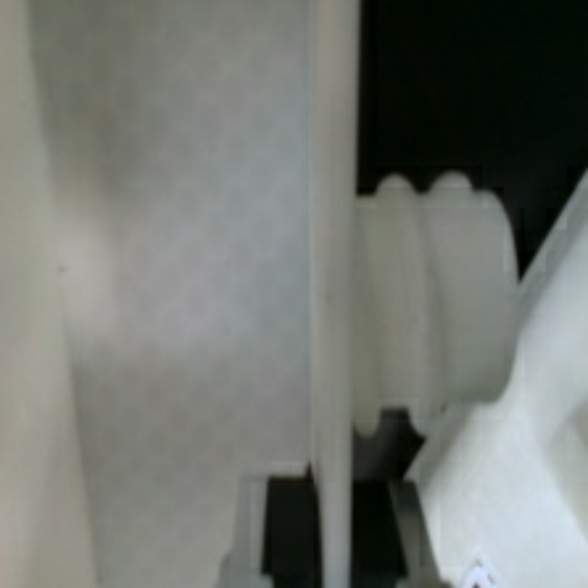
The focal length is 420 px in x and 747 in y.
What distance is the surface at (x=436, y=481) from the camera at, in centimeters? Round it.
10

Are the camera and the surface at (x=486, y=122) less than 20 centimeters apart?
Yep.

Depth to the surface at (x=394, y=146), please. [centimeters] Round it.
10

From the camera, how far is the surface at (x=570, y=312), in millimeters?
93

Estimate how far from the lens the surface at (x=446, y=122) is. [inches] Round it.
4

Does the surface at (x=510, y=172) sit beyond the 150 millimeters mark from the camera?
Nope.

